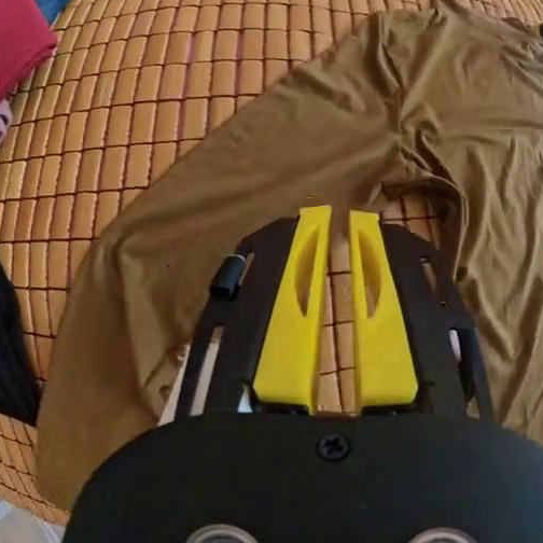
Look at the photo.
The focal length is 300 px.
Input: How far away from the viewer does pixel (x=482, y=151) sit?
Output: ~21.7 cm
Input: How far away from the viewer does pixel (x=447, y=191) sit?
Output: ~20.9 cm
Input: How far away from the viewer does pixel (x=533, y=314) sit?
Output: ~21.4 cm
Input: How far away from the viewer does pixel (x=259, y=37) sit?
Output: ~21.4 cm
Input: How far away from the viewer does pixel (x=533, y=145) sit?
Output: ~21.8 cm
